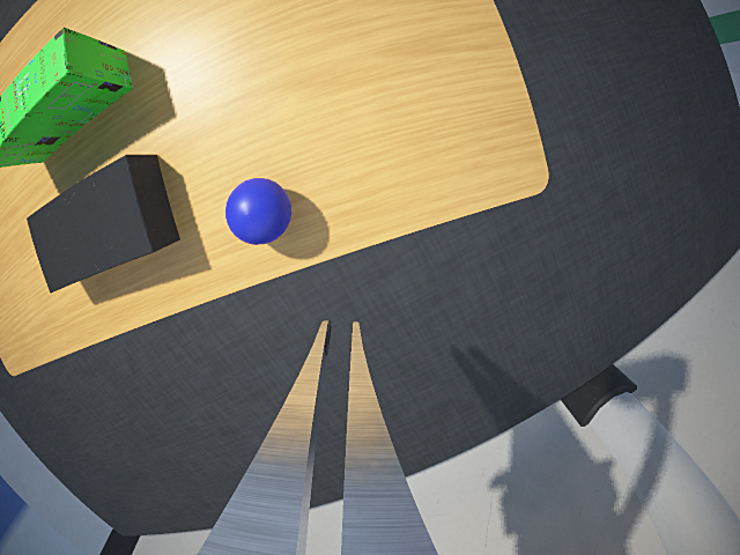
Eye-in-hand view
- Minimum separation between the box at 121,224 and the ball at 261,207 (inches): 2.1 inches
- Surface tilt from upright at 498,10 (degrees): 88°
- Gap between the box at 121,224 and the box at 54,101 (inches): 2.0 inches
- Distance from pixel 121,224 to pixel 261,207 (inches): 4.1 inches
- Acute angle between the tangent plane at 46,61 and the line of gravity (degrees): 90°
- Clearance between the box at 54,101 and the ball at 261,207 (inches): 5.1 inches
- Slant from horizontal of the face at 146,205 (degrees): 89°
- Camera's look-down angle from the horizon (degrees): 72°
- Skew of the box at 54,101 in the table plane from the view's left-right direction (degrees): 18°
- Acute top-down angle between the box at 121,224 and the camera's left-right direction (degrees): 13°
